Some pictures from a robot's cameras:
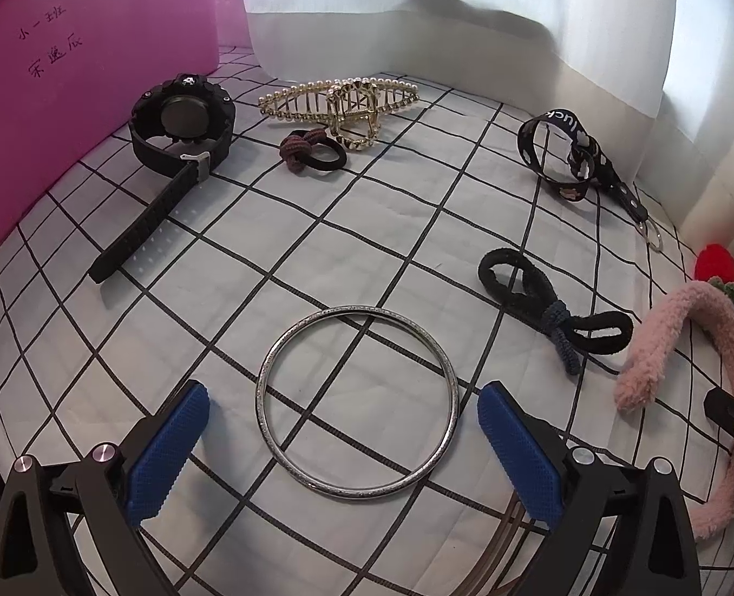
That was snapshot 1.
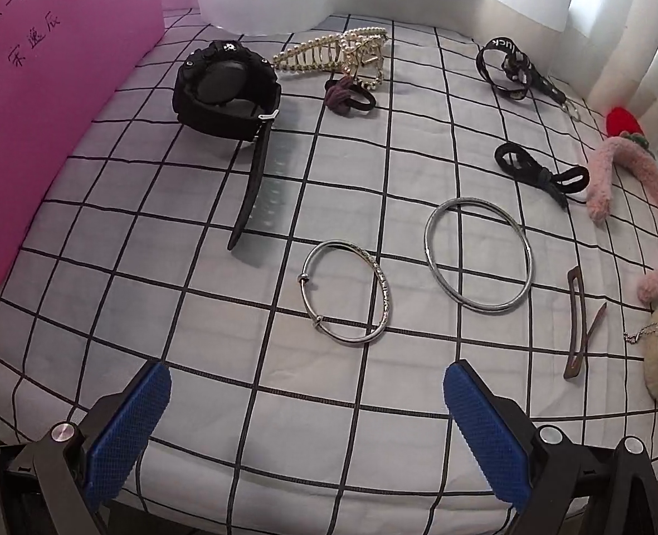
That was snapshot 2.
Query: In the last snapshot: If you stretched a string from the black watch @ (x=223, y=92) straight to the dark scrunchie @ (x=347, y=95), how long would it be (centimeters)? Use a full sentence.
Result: The black watch @ (x=223, y=92) and the dark scrunchie @ (x=347, y=95) are 8.3 centimetres apart.
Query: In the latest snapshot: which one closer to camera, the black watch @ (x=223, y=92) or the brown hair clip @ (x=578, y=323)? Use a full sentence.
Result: Depth-wise, of the black watch @ (x=223, y=92) and the brown hair clip @ (x=578, y=323), the nearer is the brown hair clip.
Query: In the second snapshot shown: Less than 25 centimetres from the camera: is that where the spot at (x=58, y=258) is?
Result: yes
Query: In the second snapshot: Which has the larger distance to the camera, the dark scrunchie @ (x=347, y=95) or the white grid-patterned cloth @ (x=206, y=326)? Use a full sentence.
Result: As for the dark scrunchie @ (x=347, y=95) and the white grid-patterned cloth @ (x=206, y=326), the farther away is the dark scrunchie.
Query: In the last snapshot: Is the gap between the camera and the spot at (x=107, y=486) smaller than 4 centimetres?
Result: no
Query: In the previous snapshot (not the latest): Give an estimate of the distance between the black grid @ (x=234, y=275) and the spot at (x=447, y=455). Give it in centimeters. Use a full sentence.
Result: Going straight from the black grid @ (x=234, y=275) to the spot at (x=447, y=455) covers 11.3 centimetres.
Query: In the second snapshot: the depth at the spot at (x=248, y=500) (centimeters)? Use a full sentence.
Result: The distance between the camera and the spot at (x=248, y=500) comes out to 12.6 centimetres.
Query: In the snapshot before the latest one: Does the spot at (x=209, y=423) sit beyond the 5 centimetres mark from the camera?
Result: yes
